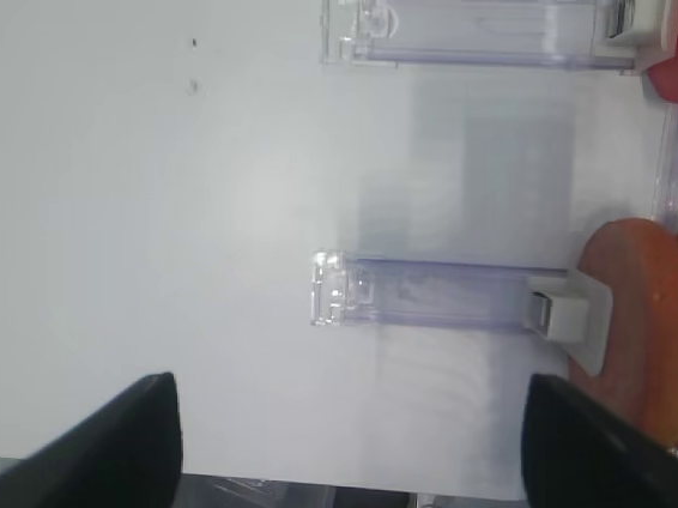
how far to the bun halves seen at 640,330 from the fingertips
Report lengths in cm. -> ~13.6 centimeters
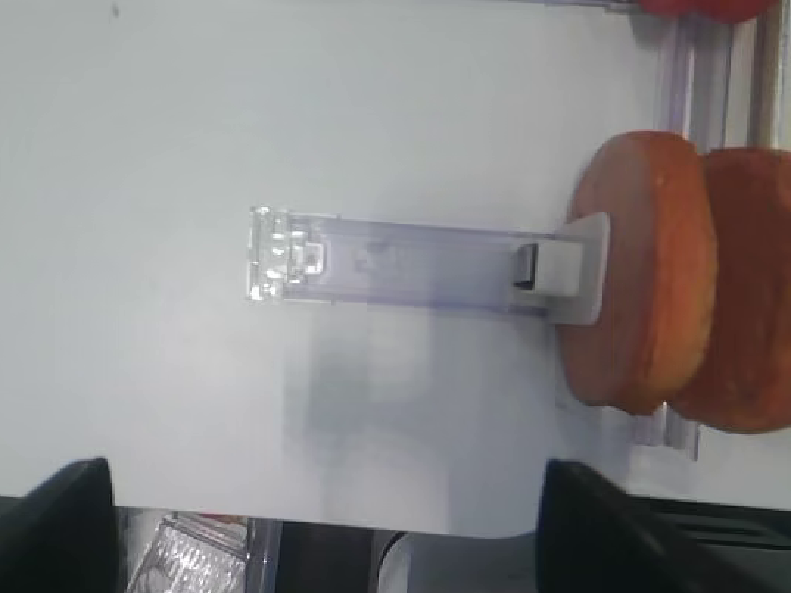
how far to the bun halves seen at 644,281 from the fingertips
Report lengths in cm. -> ~13.7 centimeters
